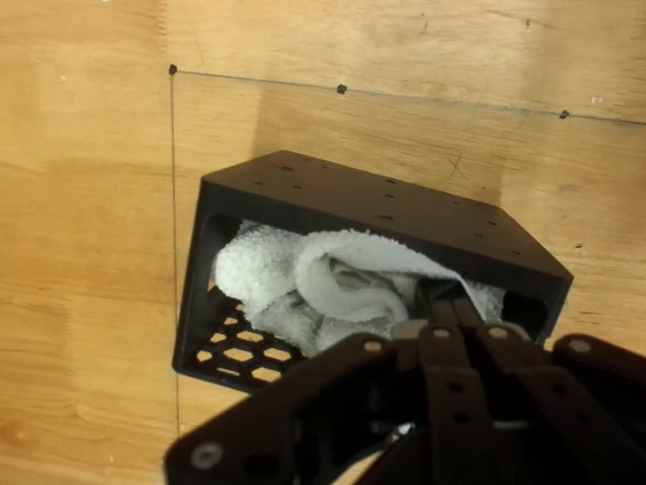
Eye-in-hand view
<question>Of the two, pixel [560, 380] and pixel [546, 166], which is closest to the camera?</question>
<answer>pixel [560, 380]</answer>
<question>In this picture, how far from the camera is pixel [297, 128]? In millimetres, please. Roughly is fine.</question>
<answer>297 millimetres</answer>
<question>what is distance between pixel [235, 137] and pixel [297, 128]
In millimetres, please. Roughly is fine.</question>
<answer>38 millimetres</answer>
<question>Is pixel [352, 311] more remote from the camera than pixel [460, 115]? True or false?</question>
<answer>false</answer>
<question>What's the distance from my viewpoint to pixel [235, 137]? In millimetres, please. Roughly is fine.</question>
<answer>304 millimetres</answer>
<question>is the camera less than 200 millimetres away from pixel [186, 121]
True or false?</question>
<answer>false</answer>
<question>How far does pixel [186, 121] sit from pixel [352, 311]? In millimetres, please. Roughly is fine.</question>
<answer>187 millimetres</answer>
